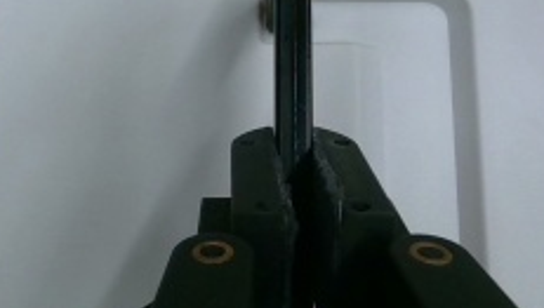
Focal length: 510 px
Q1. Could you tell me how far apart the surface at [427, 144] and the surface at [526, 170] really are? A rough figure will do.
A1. 4 centimeters

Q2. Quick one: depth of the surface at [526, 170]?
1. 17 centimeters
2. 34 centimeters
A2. 1

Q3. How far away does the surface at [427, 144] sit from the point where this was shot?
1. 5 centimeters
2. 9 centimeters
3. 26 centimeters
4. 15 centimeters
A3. 4

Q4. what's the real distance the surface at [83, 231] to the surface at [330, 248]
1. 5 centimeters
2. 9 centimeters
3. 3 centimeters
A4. 2

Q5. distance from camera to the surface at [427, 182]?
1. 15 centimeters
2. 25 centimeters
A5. 1

